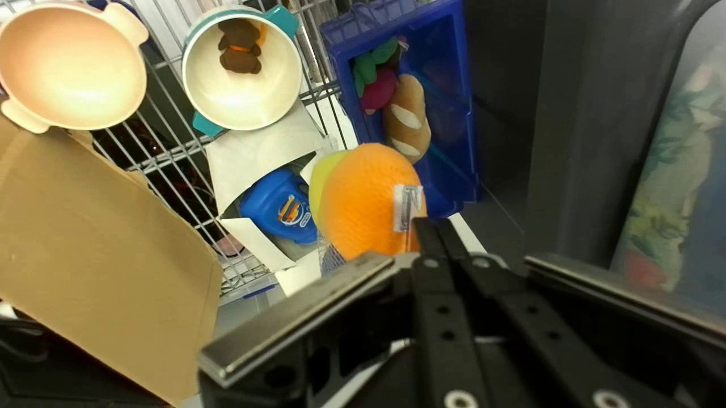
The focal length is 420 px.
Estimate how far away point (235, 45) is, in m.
0.441
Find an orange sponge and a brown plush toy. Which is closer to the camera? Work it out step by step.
Orange sponge: pixel (361, 211), depth: about 18.9 cm
Brown plush toy: pixel (238, 43), depth: about 44.1 cm
Depths: 18.9 < 44.1
Closer: orange sponge
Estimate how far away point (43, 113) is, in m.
0.397
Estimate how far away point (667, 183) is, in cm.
33.5
